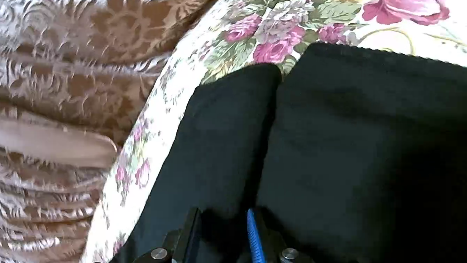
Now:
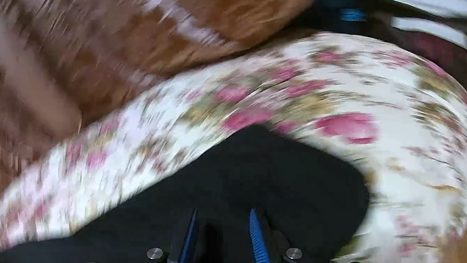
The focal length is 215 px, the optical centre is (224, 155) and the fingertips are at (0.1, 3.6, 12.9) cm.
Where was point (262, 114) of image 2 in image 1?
[293, 27]
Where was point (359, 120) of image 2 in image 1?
out of view
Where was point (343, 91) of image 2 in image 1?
out of view
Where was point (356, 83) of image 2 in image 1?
out of view
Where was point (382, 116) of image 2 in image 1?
out of view
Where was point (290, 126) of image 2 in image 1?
[337, 28]
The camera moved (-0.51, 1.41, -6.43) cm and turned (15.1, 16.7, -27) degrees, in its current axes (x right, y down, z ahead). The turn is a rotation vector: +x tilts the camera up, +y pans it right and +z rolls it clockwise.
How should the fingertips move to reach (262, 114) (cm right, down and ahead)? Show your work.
Match in image 1: (293, 27)
Lens distortion: too large to triangulate
Estimated depth ~ 27.7 cm
Right of the camera ~ 5.1 cm
Down from the camera ~ -5.5 cm
Offset = (right, down, depth) - fingertips = (5.1, -5.5, 27.7) - (0.1, 3.6, 12.9) = (5.0, -9.1, 14.8) cm
Would closing now pinch that exact spot? no
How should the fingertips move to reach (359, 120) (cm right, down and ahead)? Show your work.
Match in image 1: out of view, so can't triangulate
Estimated depth ~ 19.8 cm
Right of the camera ~ 14.8 cm
Down from the camera ~ -3.9 cm
Offset = (right, down, depth) - fingertips = (14.8, -3.9, 19.8) - (0.1, 3.6, 12.9) = (14.7, -7.5, 6.9) cm
Would closing now pinch that exact spot? no
